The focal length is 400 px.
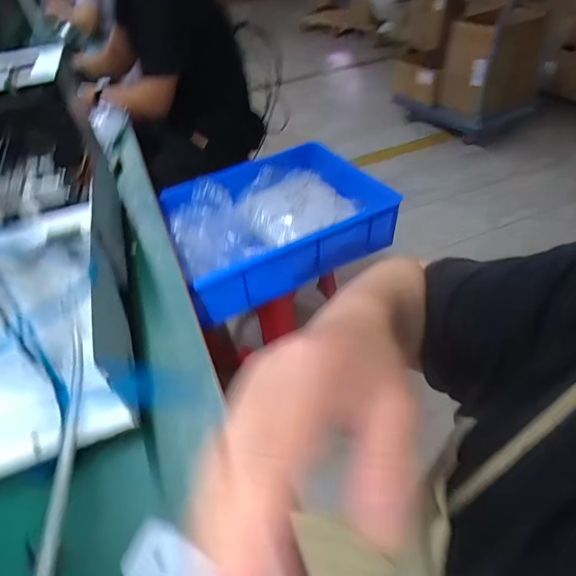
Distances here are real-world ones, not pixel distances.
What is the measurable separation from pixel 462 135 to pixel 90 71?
5.554 ft

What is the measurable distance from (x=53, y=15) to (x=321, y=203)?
6.873ft

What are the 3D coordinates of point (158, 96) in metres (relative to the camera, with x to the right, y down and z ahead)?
(-0.383, -0.565, 1.150)

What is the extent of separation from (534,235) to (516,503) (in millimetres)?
1823

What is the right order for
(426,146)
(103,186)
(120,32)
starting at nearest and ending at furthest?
(103,186), (120,32), (426,146)

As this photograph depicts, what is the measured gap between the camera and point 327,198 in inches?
39.91

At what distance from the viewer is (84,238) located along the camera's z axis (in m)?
0.468

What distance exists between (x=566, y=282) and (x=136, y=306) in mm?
506

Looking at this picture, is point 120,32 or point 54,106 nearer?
point 54,106

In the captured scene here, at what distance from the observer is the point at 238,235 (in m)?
0.988

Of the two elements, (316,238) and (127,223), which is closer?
(127,223)

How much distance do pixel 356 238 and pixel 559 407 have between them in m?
0.706

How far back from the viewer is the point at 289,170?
1.107 meters

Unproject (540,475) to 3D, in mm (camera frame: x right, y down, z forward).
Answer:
(128, 95, 213)

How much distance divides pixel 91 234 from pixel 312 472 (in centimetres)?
43.5

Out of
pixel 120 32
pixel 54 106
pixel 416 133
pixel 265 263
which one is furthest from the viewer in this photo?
pixel 416 133

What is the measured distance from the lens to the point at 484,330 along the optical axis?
28.0 centimetres

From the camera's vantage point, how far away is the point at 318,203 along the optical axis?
100.6 cm

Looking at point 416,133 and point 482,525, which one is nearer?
point 482,525

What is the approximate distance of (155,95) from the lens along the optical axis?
1146 millimetres

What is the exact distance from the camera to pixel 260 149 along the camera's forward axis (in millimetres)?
1366

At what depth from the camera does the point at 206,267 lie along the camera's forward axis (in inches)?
35.36

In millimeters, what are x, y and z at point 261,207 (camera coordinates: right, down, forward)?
(-68, -204, 999)
